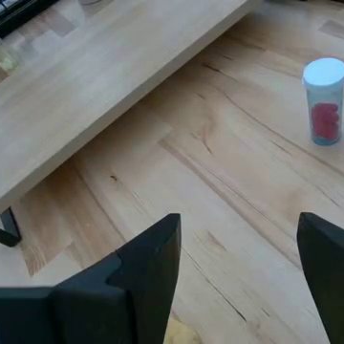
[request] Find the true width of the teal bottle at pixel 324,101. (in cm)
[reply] 2.2
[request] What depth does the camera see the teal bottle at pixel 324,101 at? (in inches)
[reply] 8.0
